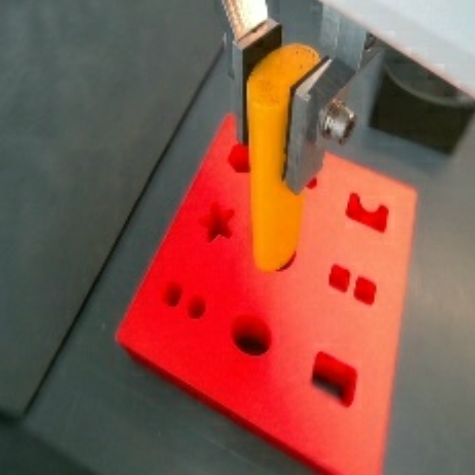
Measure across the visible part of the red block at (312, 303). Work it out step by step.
Physical size ≈ 22.5 cm
Opposite edges: (168, 235), (395, 343)
Size in pixels = sqrt((395 - 168)^2 + (343 - 235)^2) = 251 px
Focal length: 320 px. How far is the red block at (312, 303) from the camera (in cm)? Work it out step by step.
Distance = focal length * physical size / size in pixels = 320 * 22.5 / 251 = 28.7 cm
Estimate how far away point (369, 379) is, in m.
0.268
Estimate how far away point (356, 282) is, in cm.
31.2
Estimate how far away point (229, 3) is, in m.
0.117
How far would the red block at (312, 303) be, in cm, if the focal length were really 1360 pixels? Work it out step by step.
Distance = focal length * physical size / size in pixels = 1360 * 22.5 / 251 = 121.9 cm
